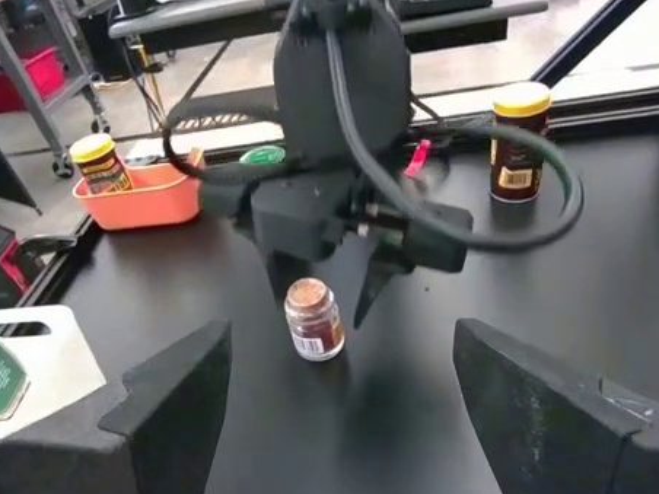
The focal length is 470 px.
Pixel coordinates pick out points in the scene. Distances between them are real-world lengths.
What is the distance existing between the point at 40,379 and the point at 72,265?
0.571 feet

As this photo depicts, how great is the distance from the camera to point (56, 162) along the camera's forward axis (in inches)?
106.15

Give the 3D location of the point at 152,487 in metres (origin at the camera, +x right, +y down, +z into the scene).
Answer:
(-0.024, 0.033, 0.062)

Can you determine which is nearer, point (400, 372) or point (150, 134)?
point (400, 372)

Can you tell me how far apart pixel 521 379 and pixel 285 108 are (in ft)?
0.57

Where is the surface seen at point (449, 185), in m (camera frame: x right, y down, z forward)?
(0.133, -0.068, 0.537)

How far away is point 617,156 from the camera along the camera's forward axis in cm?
53.0

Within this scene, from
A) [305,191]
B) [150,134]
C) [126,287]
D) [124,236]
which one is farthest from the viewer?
[150,134]

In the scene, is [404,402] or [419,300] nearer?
[404,402]

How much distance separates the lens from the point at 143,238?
55.7 cm

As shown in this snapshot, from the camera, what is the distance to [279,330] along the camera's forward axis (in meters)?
0.41

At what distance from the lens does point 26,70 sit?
2.50m

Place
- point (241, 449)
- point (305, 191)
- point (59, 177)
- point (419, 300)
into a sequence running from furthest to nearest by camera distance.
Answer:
1. point (59, 177)
2. point (419, 300)
3. point (241, 449)
4. point (305, 191)

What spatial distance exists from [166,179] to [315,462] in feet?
1.39

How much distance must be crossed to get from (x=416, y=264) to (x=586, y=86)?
1.655 feet

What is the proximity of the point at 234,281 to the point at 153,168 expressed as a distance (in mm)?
238

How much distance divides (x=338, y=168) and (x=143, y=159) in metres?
0.52

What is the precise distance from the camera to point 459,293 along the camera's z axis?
0.41 m

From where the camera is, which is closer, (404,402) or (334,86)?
(334,86)

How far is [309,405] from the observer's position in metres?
0.35

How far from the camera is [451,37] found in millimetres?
849

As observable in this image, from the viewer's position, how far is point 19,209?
8.166 ft

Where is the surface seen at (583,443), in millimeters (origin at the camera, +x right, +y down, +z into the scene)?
(35, 27, 66)
